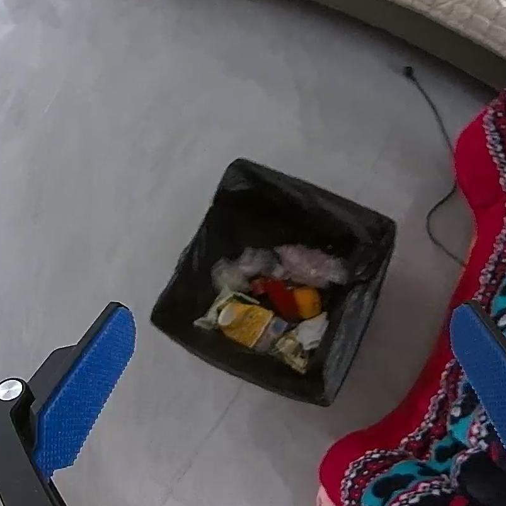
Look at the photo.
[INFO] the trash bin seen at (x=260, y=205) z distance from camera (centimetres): 74.1
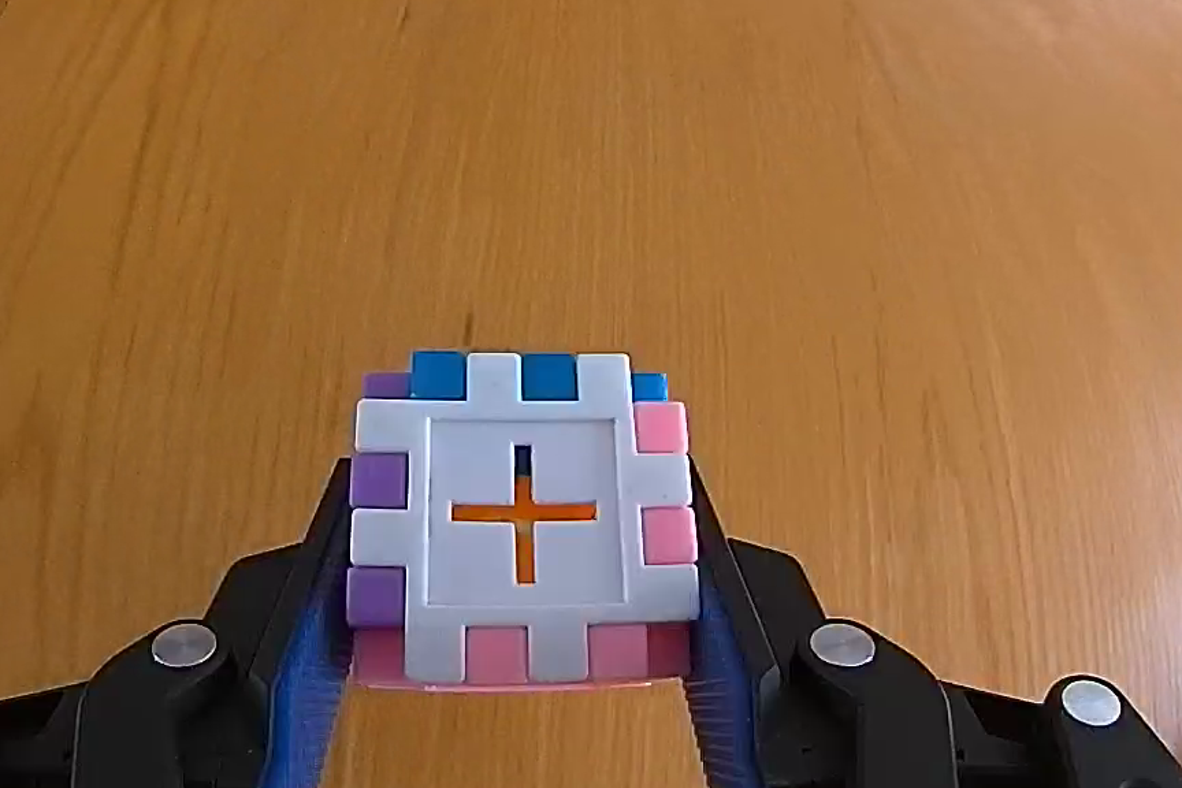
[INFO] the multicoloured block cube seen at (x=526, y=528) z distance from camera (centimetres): 8.9
